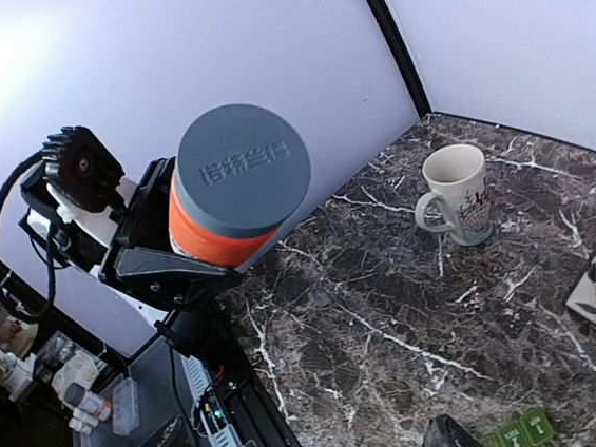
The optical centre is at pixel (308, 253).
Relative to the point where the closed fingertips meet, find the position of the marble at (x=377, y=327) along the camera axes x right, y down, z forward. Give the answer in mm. 104, 58, 433
